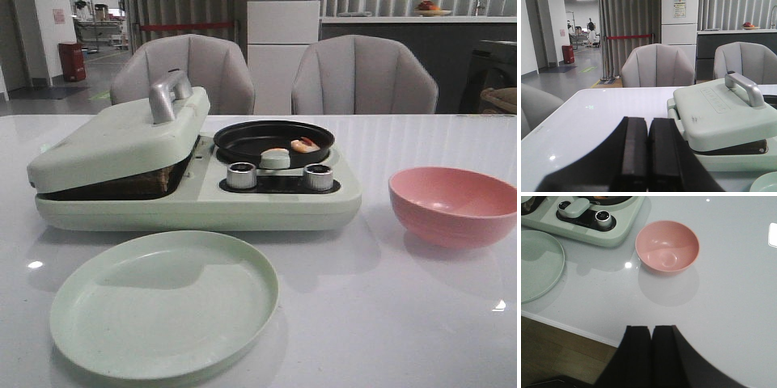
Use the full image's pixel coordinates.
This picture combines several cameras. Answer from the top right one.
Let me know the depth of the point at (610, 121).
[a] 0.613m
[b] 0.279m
a

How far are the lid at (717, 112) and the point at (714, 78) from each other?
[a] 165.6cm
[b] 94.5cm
b

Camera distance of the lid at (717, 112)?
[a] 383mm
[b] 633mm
a

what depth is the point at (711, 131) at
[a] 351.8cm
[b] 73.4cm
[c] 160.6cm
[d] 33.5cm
d

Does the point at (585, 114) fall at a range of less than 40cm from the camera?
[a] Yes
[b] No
b

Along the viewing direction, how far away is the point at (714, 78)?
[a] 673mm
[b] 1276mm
b

